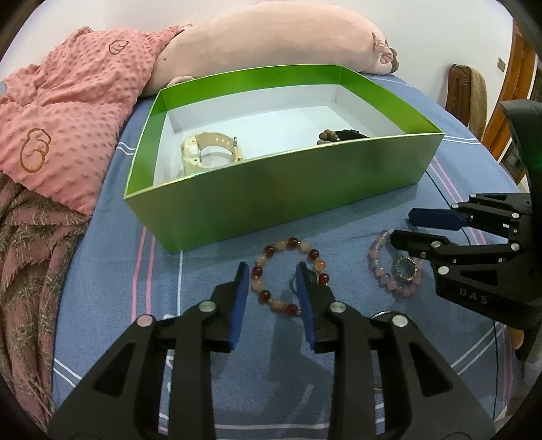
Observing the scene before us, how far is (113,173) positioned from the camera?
0.703 feet

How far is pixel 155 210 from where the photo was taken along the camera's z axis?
11.3cm

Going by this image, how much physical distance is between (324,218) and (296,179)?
57 millimetres

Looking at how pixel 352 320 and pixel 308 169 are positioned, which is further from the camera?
pixel 308 169

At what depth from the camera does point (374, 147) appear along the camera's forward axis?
0.129 metres

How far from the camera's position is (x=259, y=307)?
13.3 centimetres

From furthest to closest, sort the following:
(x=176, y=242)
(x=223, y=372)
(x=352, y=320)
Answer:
(x=176, y=242) > (x=223, y=372) > (x=352, y=320)

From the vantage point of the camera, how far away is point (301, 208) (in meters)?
0.161

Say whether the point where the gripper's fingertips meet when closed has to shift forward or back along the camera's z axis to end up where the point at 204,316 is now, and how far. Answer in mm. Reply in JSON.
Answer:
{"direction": "back", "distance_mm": 61}

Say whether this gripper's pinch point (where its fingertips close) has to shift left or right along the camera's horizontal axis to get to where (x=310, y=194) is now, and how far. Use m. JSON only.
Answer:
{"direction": "right", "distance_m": 0.029}

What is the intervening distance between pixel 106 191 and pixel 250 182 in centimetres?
20.3

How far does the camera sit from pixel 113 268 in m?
0.146

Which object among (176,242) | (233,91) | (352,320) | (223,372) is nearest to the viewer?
(352,320)

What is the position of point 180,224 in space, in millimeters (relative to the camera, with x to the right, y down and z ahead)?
(-61, 6, 131)

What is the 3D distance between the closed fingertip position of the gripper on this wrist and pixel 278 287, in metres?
0.020

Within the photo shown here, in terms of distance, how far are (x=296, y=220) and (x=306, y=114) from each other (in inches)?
7.48

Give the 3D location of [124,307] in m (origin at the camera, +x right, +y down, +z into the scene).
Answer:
(-0.119, 0.075, 0.126)

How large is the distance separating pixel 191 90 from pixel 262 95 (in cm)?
10.0

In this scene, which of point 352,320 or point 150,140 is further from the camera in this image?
point 150,140

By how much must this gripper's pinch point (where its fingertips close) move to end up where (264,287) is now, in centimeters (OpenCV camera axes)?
(-0.5, 1.6, 1.0)

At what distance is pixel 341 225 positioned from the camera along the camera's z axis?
169 mm

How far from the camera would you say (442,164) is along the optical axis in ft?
0.727

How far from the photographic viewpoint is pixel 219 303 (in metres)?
0.082

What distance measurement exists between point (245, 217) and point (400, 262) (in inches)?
5.17

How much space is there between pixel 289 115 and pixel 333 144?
0.190m

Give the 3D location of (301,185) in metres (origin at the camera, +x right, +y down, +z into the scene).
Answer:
(0.021, -0.020, 0.139)

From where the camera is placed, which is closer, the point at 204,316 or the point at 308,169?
the point at 204,316
